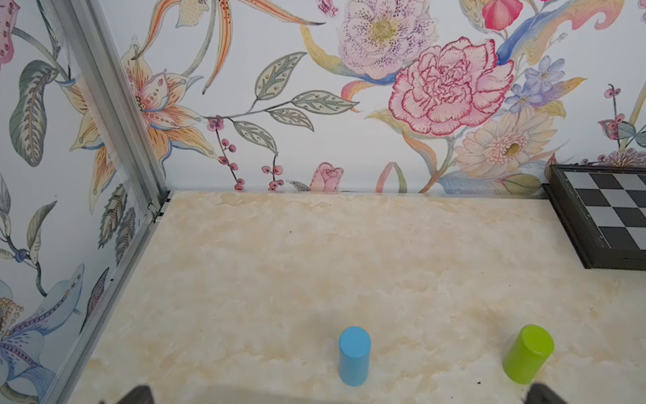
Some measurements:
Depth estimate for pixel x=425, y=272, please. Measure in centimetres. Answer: 47.0 centimetres, roughly.
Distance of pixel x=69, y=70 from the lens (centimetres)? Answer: The depth is 45.3 centimetres.
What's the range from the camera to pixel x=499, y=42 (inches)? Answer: That's 17.6 inches.
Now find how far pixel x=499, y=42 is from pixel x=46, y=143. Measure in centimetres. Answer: Roughly 53.7 centimetres in a straight line.
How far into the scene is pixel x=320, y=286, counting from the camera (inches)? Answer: Depth: 18.1 inches.
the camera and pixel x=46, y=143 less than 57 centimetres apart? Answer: Yes.
